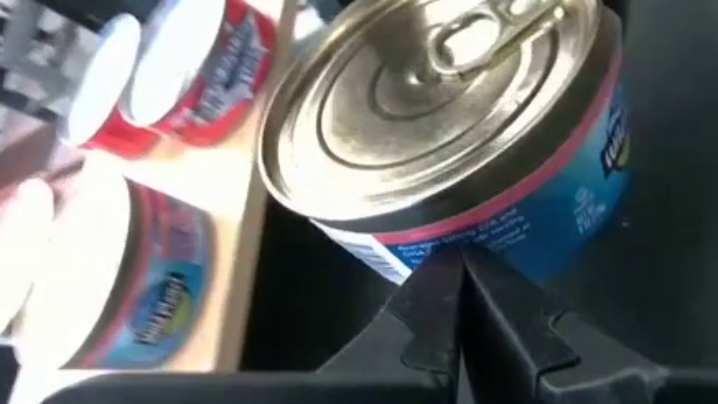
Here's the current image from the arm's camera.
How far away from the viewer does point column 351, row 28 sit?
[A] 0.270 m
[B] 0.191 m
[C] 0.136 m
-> C
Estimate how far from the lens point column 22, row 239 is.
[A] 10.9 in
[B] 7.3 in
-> A
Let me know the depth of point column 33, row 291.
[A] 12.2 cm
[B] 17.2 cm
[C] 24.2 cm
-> C
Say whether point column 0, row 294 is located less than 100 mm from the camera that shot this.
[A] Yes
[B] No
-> B
